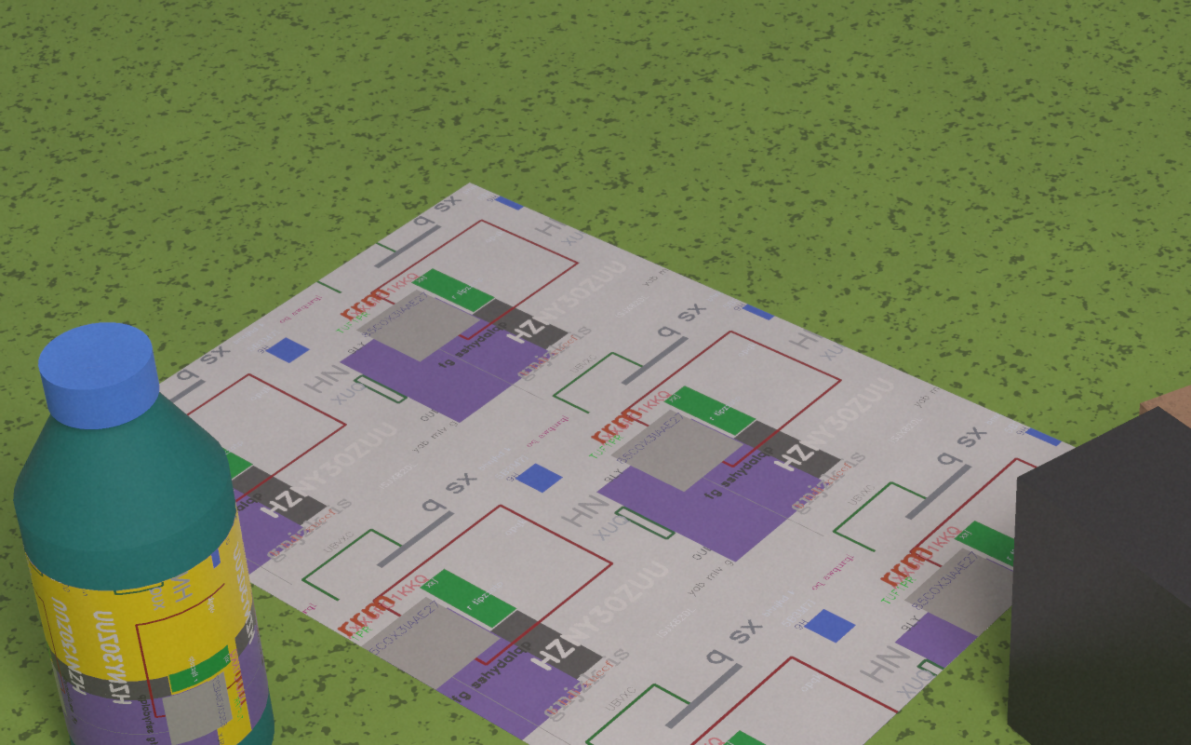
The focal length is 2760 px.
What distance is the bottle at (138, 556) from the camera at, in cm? approximately 73.4 cm
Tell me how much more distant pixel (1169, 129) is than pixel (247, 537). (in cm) approximately 16.2 cm
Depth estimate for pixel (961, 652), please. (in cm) approximately 82.3 cm
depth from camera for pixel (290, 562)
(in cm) approximately 87.4 cm
